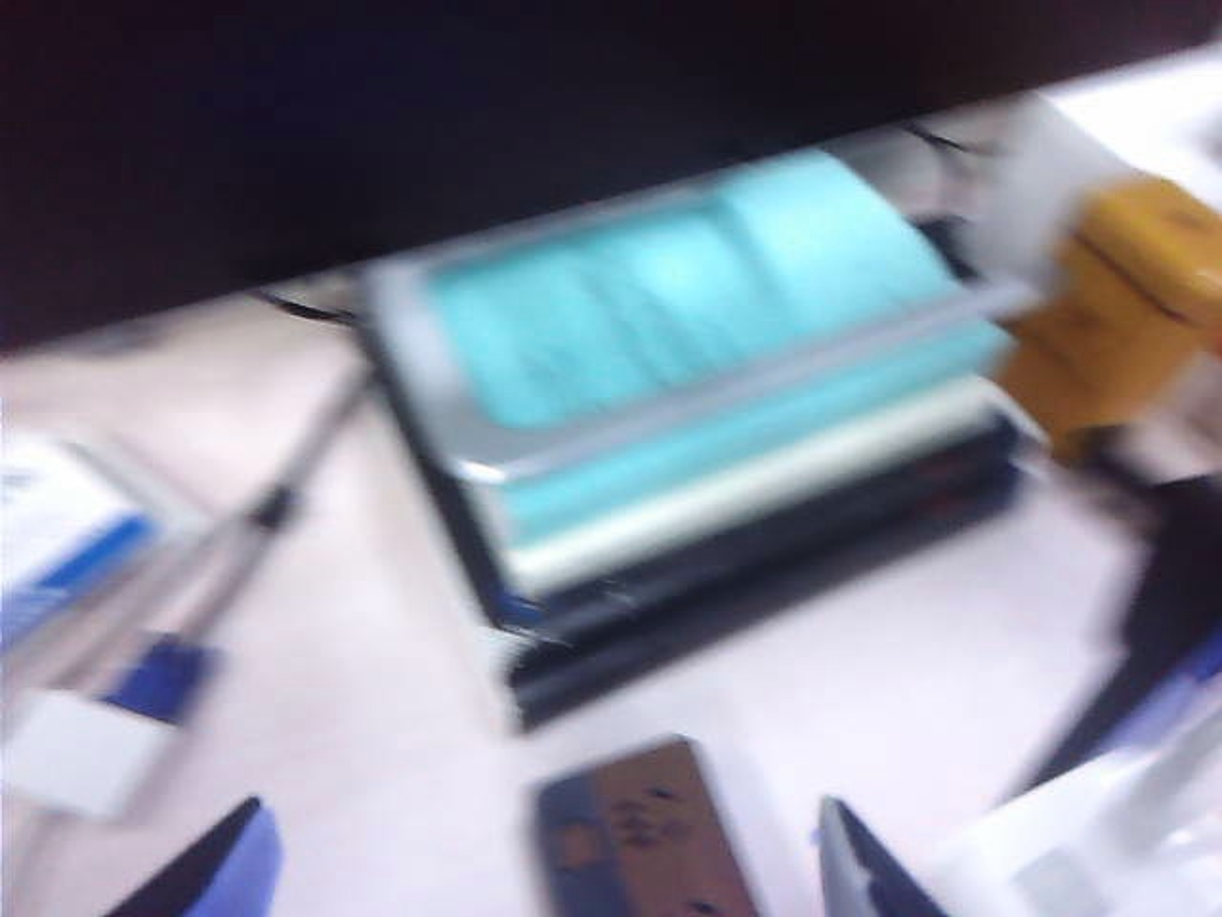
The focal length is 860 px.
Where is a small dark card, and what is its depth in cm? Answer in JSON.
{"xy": [642, 833], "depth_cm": 32.7}
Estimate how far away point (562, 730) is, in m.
0.380
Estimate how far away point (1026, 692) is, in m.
0.409
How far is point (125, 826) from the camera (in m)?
0.343
